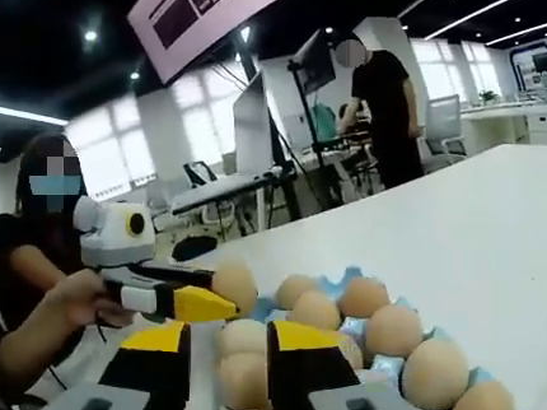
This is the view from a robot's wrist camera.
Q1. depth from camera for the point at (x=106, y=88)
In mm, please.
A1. I'd estimate 3436 mm.

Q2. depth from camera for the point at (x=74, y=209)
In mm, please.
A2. I'd estimate 218 mm.

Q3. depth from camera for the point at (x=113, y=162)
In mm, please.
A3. I'd estimate 3923 mm.

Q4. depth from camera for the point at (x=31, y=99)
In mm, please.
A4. I'd estimate 2522 mm.

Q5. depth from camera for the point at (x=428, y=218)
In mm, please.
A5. I'd estimate 407 mm.

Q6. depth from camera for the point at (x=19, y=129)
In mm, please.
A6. I'd estimate 2860 mm.

